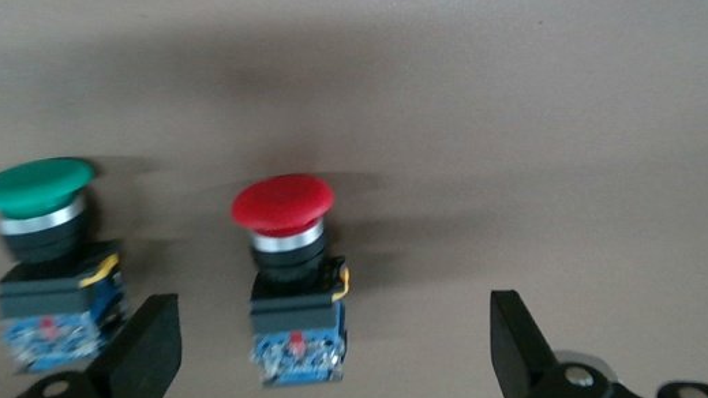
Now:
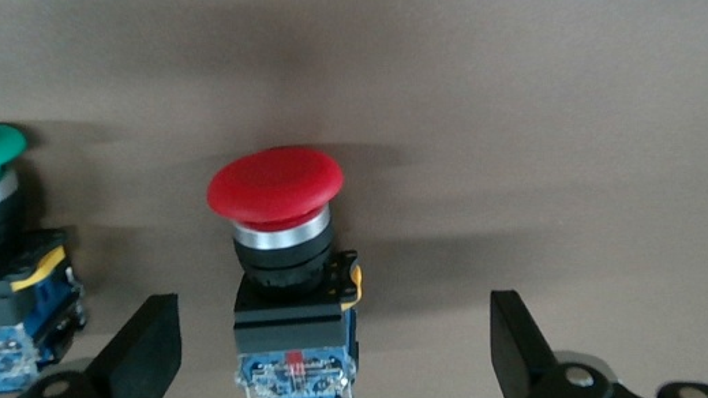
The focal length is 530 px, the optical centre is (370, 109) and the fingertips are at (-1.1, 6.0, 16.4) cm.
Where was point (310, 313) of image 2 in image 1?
[309, 302]
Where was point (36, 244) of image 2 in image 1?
[96, 252]
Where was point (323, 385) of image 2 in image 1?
[319, 360]
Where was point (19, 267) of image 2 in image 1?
[86, 269]
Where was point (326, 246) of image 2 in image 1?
[321, 249]
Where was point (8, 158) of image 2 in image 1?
[79, 186]
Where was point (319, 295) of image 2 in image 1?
[316, 288]
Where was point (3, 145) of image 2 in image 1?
[75, 175]
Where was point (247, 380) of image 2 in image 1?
[259, 358]
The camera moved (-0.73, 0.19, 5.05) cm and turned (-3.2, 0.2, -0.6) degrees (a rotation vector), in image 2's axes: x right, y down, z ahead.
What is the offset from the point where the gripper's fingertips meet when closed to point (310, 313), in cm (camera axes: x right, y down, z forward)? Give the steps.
Match in image 1: (309, 302)
Lens distortion: small
Without the rotation = (309, 302) rotated by (3.2, -0.2, 0.6) degrees = (306, 269)
Parallax in y = 269 - 313 = -44 px
Pixels from centre = 269 - 109 = 160 px
Depth = (focal length · move down - pixels from centre · move ahead) / parallax = (530 · 0.19 - 160 · 5.05) / (-44) = (100.7 - 808) / (-44) = -707.3 / (-44) = 16.1 cm
Right of the camera = (x - centre x) · depth / focal length = (310 - 370) · 16.1 / 530 = -1.8 cm
Down from the camera = (y - centre y) · depth / focal length = (313 - 109) · 16.1 / 530 = 6.2 cm
Offset = (right, down, depth) - fingertips = (-1.8, 6.2, 16.1) - (-1.1, 6.0, 16.4) = (-0.7, 0.2, -0.3) cm
Between the fingers? yes
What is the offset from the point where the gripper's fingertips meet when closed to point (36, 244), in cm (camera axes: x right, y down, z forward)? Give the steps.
Match in image 1: (96, 252)
Lens distortion: small
Without the rotation = (96, 252) rotated by (3.2, -0.2, 0.6) degrees = (96, 218)
Parallax in x = 96 - 36 = 60 px
Pixels from centre = 96 - 370 = -274 px
Depth = (focal length · move right - pixels from centre · move ahead) / parallax = (530 · (-0.73) - (-274) · 5.05) / 60 = (-386.9 - (-1383.7)) / 60 = 996.8 / 60 = 16.6 cm
Right of the camera ≈ -10.6 cm
Down from the camera ≈ 4.3 cm
Offset = (right, down, depth) - fingertips = (-10.6, 4.3, 16.6) - (-1.1, 6.0, 16.4) = (-9.5, -1.7, 0.2) cm
Between the fingers? no
